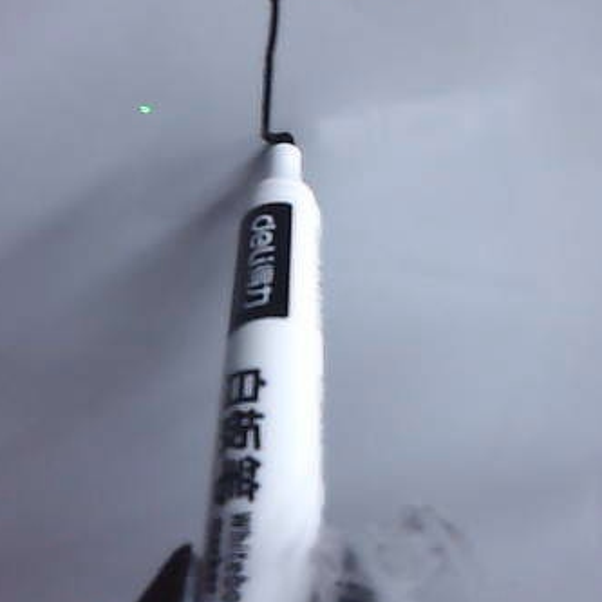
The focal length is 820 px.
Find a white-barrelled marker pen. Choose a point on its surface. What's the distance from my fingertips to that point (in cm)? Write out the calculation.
Where the fingertips would meet: pixel (267, 561), depth ~ 9.6 cm
White-barrelled marker pen: pixel (263, 407), depth ~ 10.7 cm
Forward = object depth - fingertip depth = 10.7 - 9.6 = 1.1 cm
Right of the fingertips ~ -0.2 cm
Down from the fingertips ~ -1.6 cm
Distance = sqrt(forward**2 + right**2 + down**2) = sqrt(1.1**2 + (-0.2)**2 + (-1.6)**2) = 2.0 cm
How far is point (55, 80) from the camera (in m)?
0.165
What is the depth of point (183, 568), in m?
0.090
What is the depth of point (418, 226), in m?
0.162
